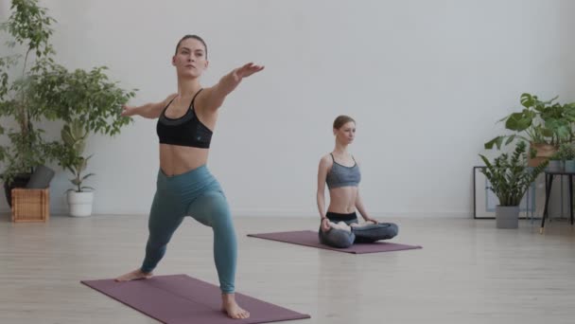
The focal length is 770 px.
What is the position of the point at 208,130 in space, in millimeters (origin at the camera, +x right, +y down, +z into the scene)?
(-342, -137, 3354)

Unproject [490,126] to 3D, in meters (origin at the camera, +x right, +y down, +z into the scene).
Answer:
(2.06, -0.36, 7.87)

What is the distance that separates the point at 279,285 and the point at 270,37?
4.52 meters

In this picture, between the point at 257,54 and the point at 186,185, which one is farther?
the point at 257,54

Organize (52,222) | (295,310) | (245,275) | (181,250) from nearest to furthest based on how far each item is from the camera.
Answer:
(295,310)
(245,275)
(181,250)
(52,222)

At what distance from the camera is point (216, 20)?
796cm

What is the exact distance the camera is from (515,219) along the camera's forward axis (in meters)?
6.80

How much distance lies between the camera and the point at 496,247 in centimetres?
543

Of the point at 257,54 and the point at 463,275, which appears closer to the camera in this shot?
the point at 463,275

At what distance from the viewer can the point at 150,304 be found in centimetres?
330

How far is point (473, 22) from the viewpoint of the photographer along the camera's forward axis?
7910 mm

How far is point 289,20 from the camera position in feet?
26.1

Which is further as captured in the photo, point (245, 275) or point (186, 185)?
point (245, 275)

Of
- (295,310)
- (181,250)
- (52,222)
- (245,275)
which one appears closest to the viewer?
(295,310)

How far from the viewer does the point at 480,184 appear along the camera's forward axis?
7891 mm

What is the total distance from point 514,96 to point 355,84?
5.33ft

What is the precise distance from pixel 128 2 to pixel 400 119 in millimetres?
3054

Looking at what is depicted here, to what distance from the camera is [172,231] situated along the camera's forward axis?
3.63m

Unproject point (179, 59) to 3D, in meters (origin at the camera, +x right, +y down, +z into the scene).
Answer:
(-0.48, -0.45, 3.41)

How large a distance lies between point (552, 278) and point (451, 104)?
399 cm

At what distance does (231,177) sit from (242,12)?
5.56 feet

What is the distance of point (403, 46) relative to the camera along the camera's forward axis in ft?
26.0

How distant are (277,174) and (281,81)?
3.13ft
